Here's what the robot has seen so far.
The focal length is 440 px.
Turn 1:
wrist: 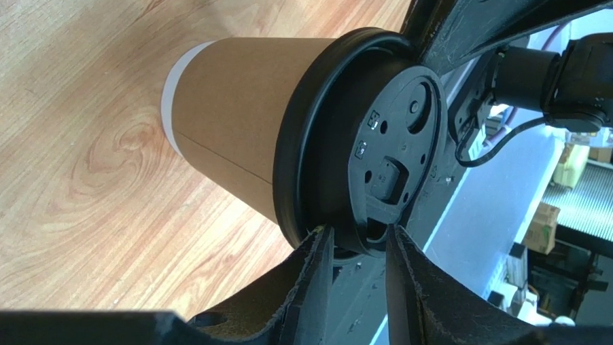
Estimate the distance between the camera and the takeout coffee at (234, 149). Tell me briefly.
Depth: 6.4 inches.
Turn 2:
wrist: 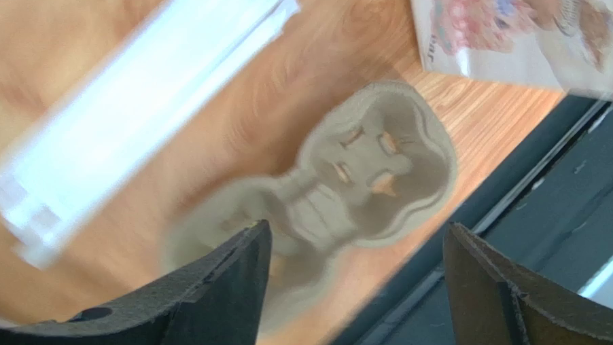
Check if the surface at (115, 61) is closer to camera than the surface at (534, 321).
No
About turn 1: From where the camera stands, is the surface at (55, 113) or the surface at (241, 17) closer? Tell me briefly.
the surface at (55, 113)
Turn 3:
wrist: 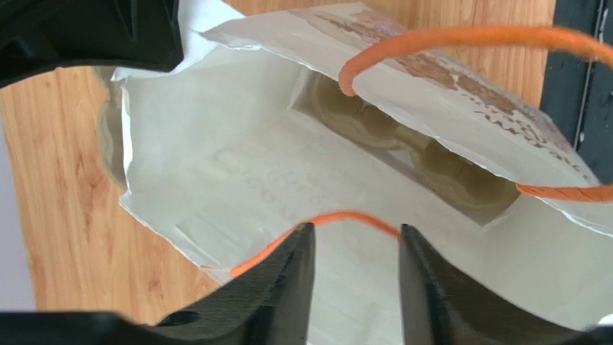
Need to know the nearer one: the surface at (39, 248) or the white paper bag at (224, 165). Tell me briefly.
The white paper bag at (224, 165).
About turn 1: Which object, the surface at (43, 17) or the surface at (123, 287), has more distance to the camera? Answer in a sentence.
The surface at (123, 287), it's more distant.
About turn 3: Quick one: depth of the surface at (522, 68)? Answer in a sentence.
Its depth is about 15.1 inches.
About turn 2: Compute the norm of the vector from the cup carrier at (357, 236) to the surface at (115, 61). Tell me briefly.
Roughly 8.4 inches in a straight line.
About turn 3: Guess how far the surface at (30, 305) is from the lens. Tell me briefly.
29.7 inches or so.
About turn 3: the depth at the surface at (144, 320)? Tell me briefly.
Approximately 26.4 inches.
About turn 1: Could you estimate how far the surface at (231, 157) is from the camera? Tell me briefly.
Estimated at 6.5 inches.
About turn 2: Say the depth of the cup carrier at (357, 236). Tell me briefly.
Close to 13.8 inches.
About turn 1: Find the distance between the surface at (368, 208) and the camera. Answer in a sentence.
It's about 5.9 inches away.
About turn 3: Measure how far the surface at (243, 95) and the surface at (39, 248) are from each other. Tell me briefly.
22.6 inches
